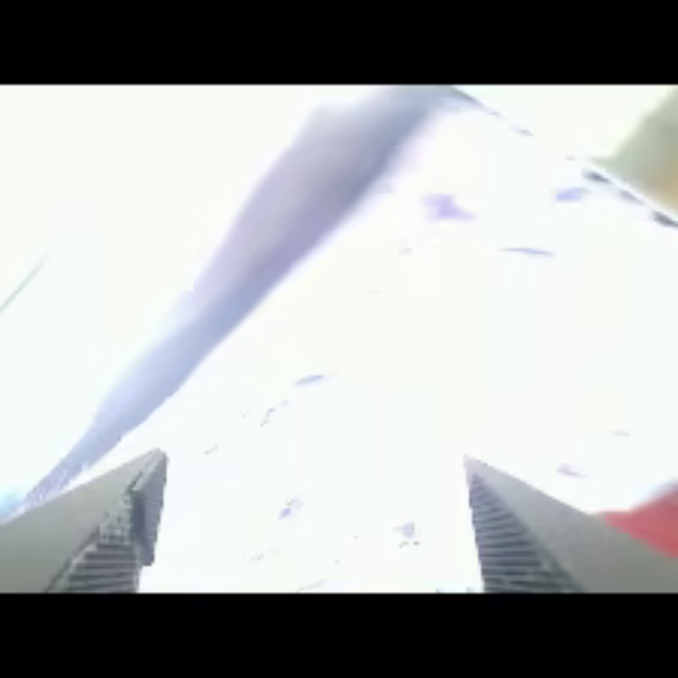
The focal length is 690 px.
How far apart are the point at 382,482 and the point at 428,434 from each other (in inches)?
2.18

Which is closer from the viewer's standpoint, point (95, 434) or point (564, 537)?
point (564, 537)

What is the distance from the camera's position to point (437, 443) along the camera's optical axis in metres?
0.57

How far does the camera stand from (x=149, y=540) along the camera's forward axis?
155mm

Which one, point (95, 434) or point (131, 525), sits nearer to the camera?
point (131, 525)

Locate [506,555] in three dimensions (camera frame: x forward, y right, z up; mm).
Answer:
(141, 43, -36)

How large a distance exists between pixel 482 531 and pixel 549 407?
412mm

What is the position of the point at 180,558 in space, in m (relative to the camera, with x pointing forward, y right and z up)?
(0.654, -0.109, -0.172)

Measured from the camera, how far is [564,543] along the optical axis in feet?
0.39

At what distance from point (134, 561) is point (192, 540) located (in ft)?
1.72

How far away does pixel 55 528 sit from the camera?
0.12 m

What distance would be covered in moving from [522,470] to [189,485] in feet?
1.03

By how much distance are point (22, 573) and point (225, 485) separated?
0.56 meters

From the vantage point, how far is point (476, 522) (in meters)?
0.16

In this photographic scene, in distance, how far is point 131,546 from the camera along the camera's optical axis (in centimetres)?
14.2

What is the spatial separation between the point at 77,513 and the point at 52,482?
0.68 metres

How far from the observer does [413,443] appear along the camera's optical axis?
578 mm

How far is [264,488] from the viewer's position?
633 mm

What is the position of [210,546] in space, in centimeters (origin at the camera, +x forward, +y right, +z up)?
(64.0, -7.8, -15.7)

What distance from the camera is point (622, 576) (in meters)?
0.10
